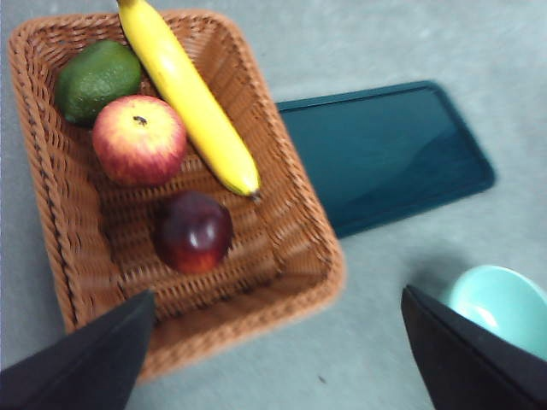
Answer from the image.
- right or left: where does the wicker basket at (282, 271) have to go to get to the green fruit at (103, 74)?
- left
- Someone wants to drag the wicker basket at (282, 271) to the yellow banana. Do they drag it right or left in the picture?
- left
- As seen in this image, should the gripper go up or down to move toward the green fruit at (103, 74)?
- up
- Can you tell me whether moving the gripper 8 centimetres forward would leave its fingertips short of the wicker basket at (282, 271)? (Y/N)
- Y
